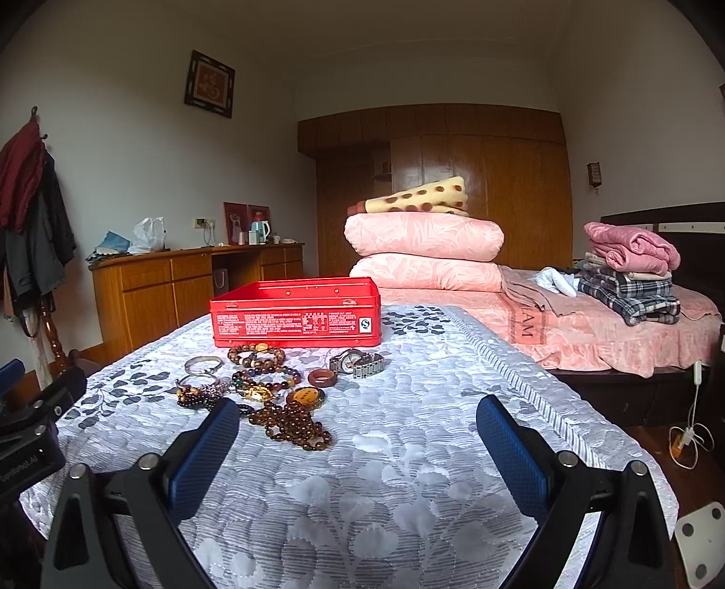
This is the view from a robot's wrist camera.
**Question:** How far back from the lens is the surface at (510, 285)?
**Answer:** 41.2 in.

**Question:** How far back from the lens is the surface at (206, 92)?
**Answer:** 81.5 in.

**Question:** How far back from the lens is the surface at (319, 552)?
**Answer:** 3.8 in.

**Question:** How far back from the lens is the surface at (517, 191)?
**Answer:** 121.5 in.

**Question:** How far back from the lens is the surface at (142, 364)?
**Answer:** 12.1 in.

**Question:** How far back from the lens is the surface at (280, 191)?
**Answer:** 138.4 in.

